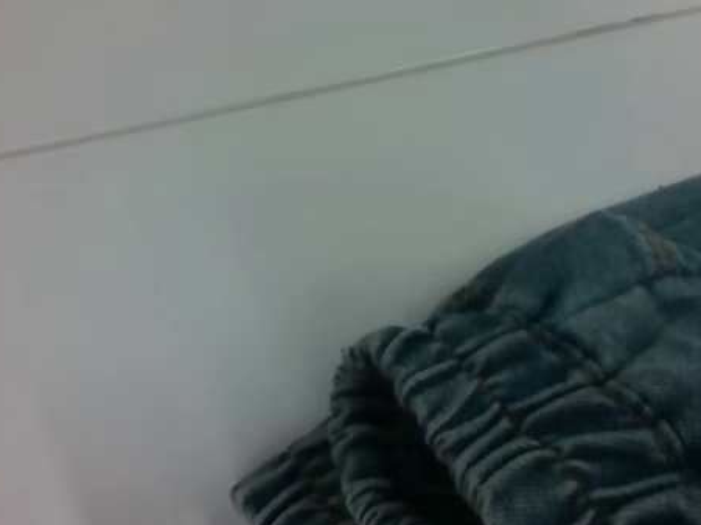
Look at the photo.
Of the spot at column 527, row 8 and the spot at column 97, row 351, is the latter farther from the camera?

No

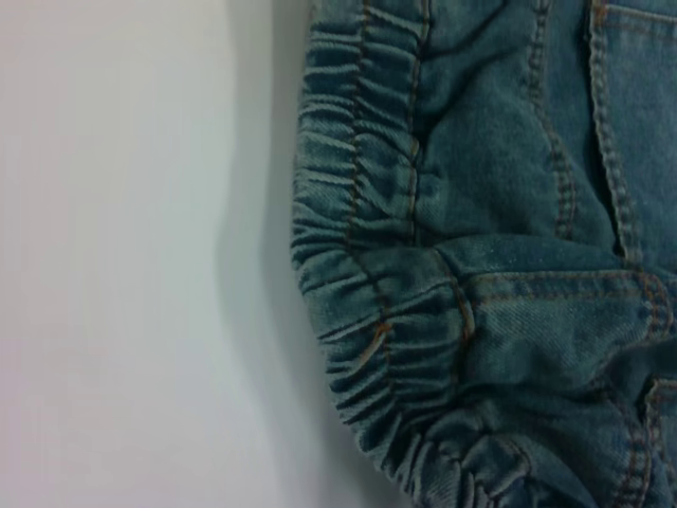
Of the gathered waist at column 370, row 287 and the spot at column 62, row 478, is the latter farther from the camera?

No

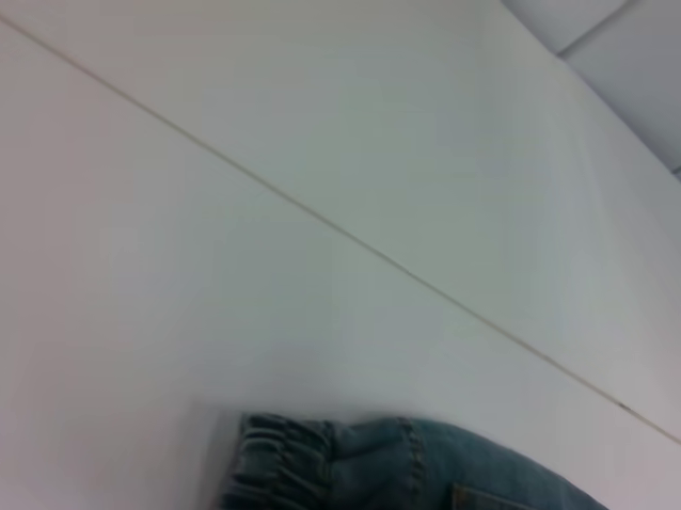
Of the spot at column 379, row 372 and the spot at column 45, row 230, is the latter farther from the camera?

No

